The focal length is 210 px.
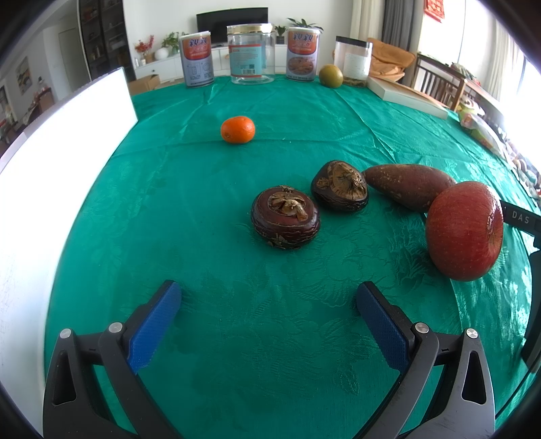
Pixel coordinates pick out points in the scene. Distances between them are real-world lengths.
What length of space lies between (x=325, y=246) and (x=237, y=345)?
0.080m

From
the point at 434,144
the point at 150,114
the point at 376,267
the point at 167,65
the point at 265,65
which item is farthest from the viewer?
the point at 167,65

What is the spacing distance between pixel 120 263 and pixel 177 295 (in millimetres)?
57

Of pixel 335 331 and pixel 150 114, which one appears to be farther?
pixel 150 114

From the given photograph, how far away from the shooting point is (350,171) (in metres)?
0.133

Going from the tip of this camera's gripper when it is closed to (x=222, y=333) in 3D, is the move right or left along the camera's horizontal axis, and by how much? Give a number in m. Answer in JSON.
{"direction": "left", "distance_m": 0.024}

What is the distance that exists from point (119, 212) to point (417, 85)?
260.5 centimetres

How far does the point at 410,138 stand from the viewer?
0.749 feet

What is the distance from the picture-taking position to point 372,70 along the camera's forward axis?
1.305 metres

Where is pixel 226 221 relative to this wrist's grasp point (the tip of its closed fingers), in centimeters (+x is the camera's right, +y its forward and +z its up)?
(-2.8, 1.1, 3.6)

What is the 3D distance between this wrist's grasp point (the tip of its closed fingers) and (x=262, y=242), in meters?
0.022

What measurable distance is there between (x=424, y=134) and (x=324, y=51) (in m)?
2.628

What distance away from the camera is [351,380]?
8.0cm

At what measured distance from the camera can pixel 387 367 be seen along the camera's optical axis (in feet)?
0.269

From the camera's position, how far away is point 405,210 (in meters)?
0.149

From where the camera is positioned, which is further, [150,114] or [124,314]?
[150,114]

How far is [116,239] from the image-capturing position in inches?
5.14

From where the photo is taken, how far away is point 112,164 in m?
0.191

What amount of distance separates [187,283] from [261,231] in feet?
0.179

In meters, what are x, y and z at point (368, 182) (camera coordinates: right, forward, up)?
(0.079, 0.149, 0.032)

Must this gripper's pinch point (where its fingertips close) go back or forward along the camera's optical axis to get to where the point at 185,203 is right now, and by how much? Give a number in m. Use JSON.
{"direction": "forward", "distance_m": 0.021}

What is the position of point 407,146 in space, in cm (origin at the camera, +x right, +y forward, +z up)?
(18.1, 21.2, 9.9)

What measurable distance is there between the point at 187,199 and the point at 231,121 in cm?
8.9

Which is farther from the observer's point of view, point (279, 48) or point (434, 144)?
point (279, 48)

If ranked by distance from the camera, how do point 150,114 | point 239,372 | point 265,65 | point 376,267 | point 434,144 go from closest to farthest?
point 239,372
point 376,267
point 434,144
point 150,114
point 265,65

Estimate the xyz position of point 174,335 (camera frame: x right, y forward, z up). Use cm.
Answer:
(-5.1, 9.5, -6.2)

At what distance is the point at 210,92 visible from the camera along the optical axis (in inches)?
12.18
